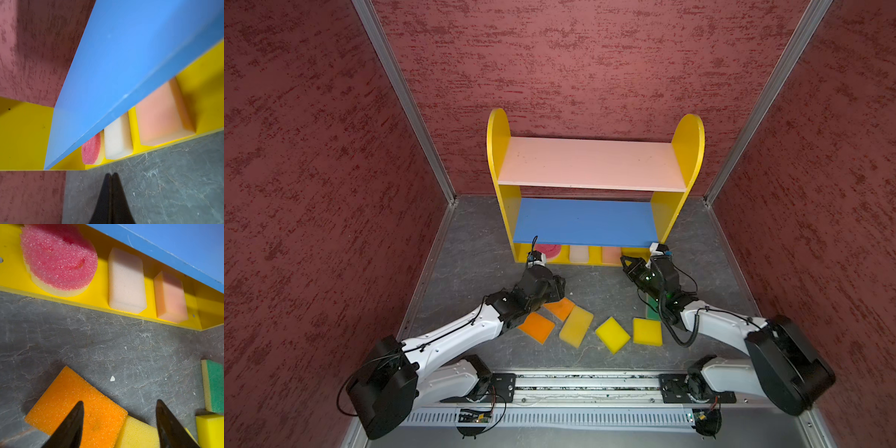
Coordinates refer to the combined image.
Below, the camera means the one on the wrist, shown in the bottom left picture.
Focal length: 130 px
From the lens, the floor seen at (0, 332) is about 17 cm away.
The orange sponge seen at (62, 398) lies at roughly 17 cm from the camera.
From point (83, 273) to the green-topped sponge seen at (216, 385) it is 39 cm.
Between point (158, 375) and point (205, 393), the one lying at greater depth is point (205, 393).
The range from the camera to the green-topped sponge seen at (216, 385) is 31 cm.
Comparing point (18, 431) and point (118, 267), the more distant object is point (118, 267).
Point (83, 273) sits 19 cm from the camera.
